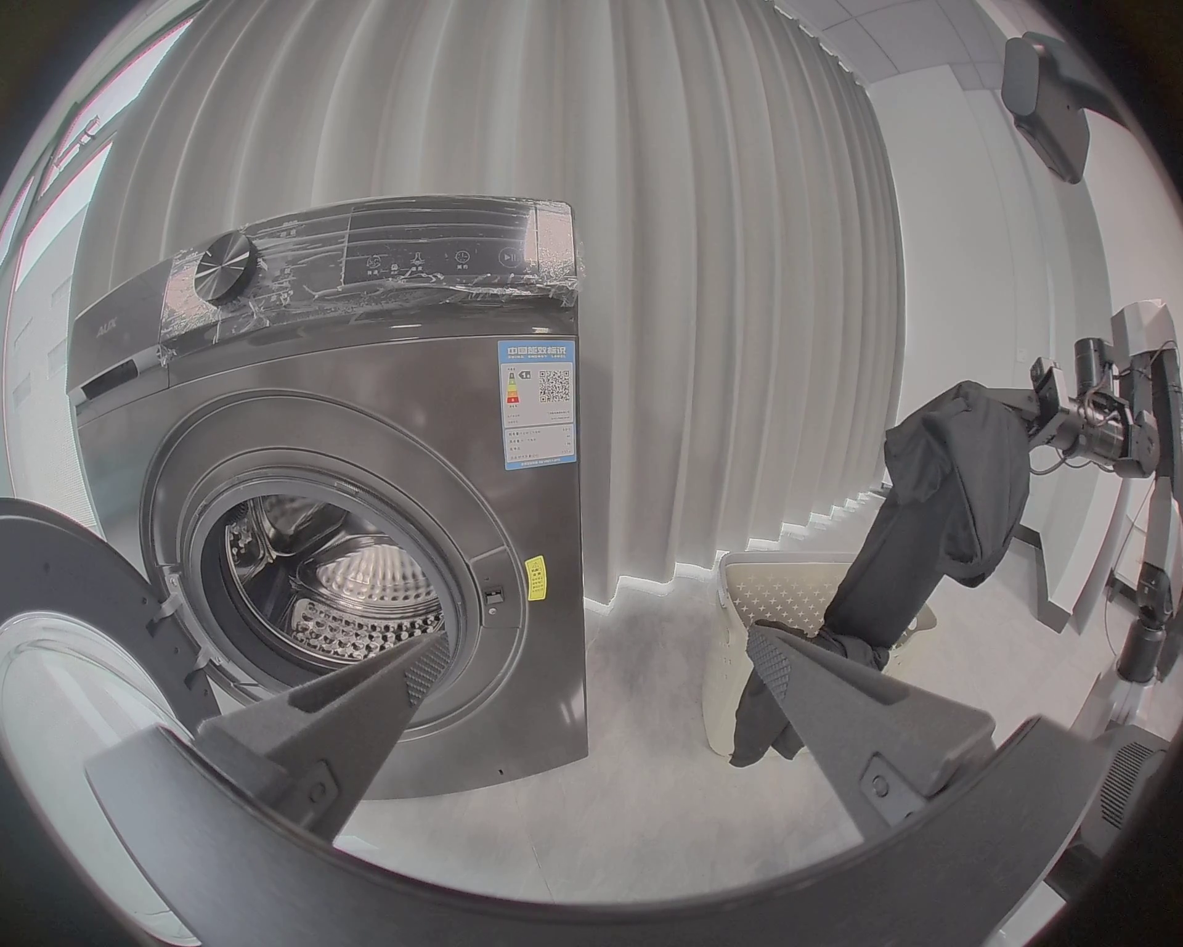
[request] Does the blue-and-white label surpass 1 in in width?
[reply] Yes
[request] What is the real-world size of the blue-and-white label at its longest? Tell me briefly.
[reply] I make the blue-and-white label about 4 in.
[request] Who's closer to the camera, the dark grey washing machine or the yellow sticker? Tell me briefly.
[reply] Closer: the dark grey washing machine
